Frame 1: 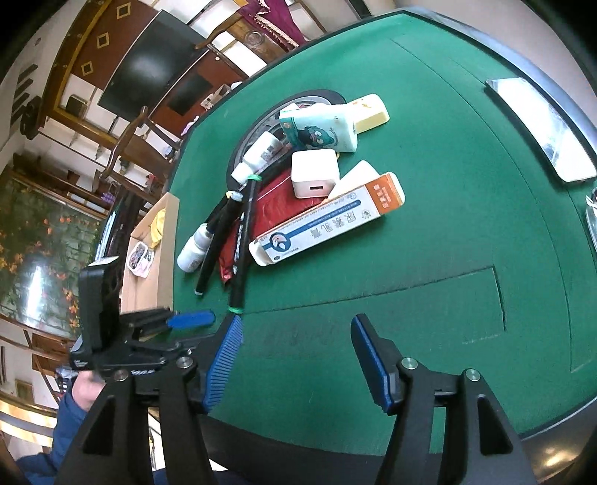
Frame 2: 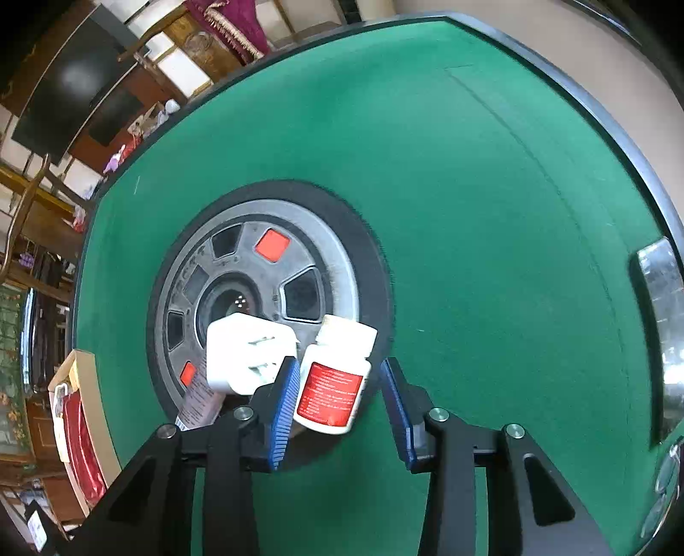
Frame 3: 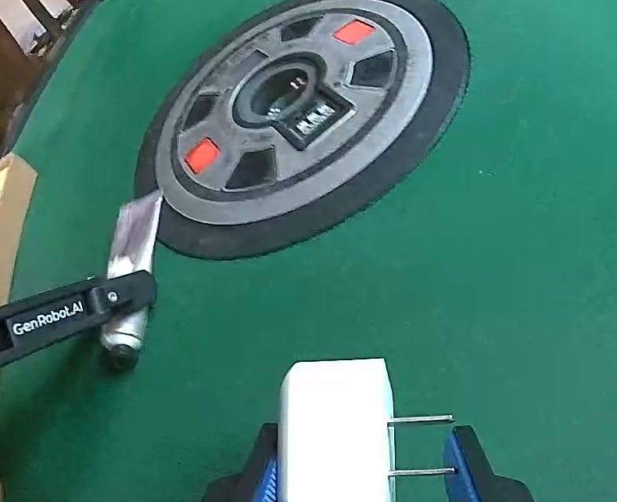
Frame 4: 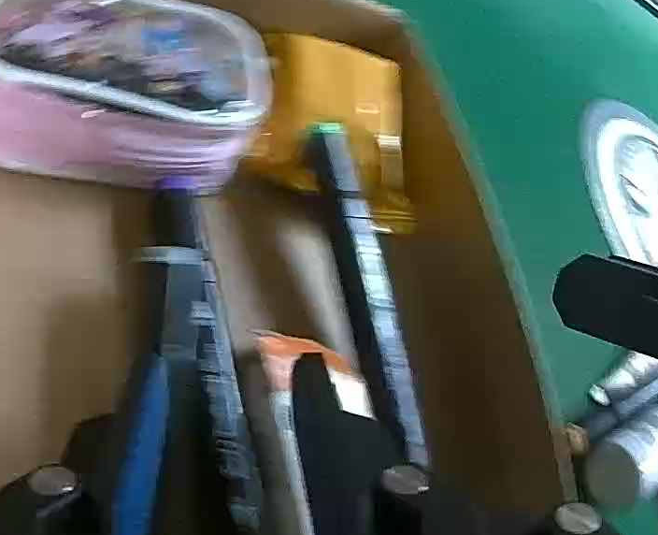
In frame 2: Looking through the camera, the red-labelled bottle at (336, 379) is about 11cm away.
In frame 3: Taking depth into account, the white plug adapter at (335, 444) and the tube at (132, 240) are 21cm apart.
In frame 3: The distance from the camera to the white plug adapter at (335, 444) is 9cm.
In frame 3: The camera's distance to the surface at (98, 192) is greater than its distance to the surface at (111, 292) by 12cm.
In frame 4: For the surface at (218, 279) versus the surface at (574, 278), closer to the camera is the surface at (574, 278).
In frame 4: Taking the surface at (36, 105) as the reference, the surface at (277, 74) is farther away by 6cm.
